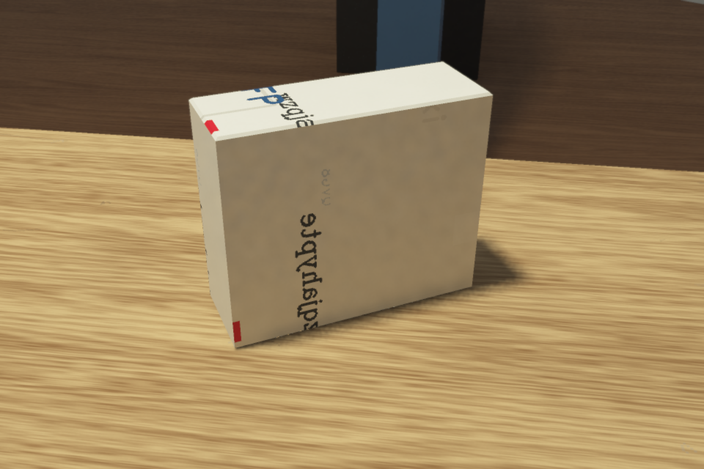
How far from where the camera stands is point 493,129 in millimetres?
1892

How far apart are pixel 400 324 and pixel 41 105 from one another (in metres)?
1.96

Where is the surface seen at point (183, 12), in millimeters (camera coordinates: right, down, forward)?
(-585, -771, 2701)

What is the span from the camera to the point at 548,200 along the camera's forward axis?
0.32m

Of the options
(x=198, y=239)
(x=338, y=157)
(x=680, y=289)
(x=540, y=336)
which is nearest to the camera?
(x=338, y=157)

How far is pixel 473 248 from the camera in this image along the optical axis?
10.07 inches

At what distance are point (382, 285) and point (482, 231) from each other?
0.213 feet

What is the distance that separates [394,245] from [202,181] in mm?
62

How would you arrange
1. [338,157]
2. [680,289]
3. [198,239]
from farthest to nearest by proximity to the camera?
[198,239] → [680,289] → [338,157]

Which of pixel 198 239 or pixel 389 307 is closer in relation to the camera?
pixel 389 307

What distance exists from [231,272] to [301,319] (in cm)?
3.1

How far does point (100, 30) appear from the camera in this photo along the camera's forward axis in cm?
252.6

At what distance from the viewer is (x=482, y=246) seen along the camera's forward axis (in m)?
0.29

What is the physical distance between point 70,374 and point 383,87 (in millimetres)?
124

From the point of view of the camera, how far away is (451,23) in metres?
2.09

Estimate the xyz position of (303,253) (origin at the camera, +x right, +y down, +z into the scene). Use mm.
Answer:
(-14, 6, 229)

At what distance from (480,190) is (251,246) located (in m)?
0.07

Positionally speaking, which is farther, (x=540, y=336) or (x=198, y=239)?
(x=198, y=239)

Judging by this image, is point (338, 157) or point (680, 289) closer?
point (338, 157)

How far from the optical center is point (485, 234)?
294 mm

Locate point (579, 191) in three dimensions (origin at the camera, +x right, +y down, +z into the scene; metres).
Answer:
(0.095, -0.018, 0.324)

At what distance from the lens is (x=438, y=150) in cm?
23.0

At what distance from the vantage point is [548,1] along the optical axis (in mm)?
2864
